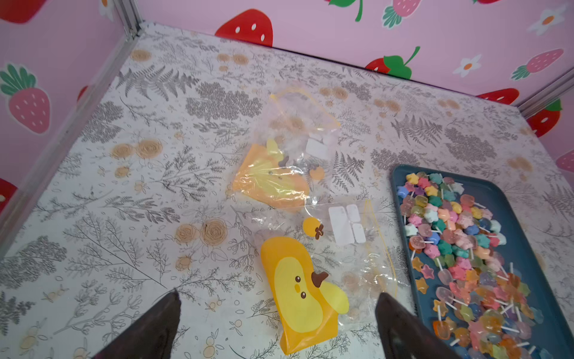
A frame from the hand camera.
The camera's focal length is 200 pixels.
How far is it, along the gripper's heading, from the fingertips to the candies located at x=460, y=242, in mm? Roughly 192 millimetres.
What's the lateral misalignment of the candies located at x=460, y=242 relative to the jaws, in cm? 29.8 centimetres right.
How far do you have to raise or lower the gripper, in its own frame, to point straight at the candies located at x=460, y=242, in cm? 13.9 centimetres down.
